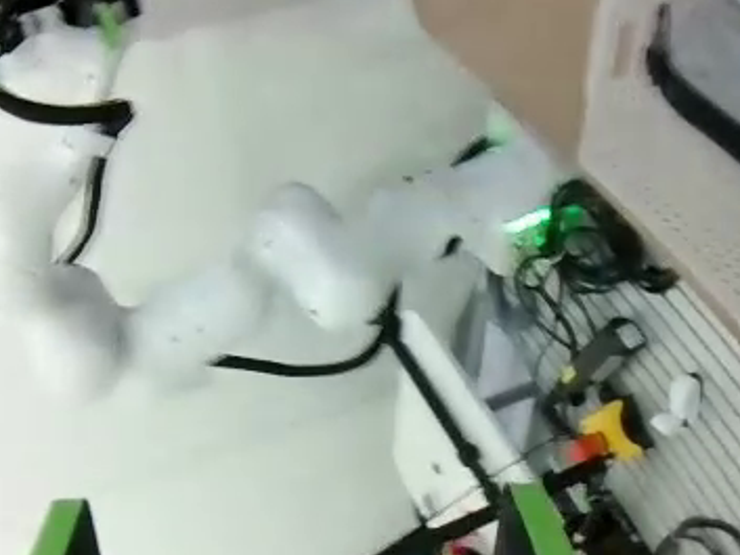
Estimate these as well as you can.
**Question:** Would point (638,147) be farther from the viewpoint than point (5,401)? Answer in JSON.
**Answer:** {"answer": false}

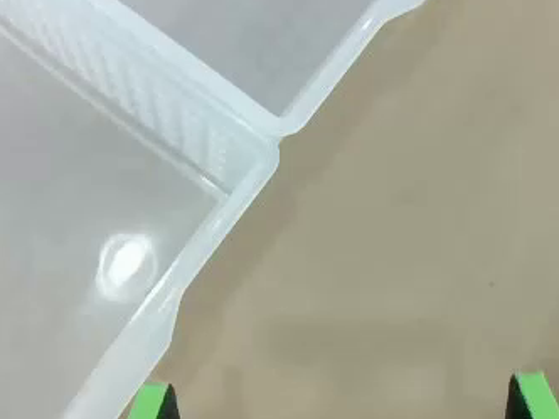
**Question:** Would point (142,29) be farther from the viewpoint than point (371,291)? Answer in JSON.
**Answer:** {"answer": false}

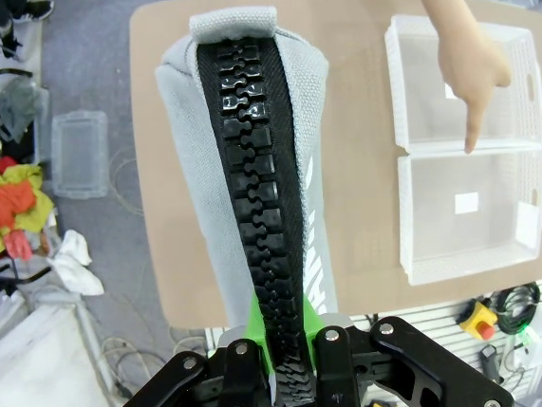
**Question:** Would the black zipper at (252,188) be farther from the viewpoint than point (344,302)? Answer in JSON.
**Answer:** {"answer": false}

